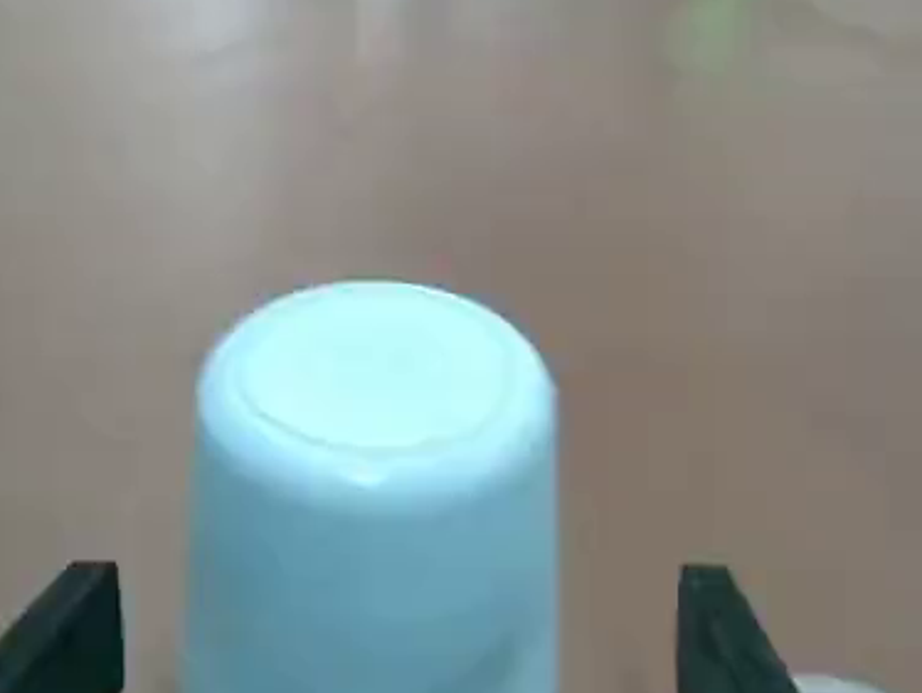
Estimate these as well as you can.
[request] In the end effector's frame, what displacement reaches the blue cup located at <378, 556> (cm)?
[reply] 0.3 cm to the left; 1.1 cm up; 1.7 cm back
